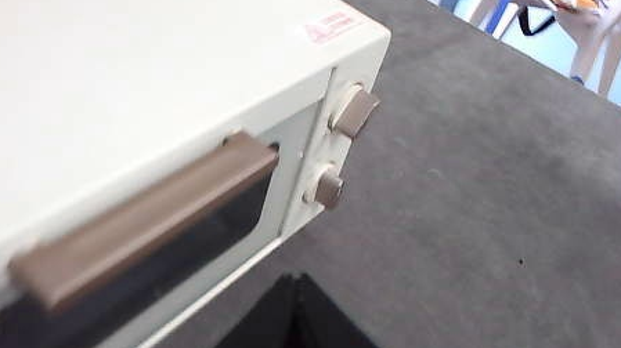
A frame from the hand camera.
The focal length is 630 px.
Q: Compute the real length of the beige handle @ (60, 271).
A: 134 millimetres
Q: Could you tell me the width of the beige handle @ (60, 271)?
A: 25 millimetres
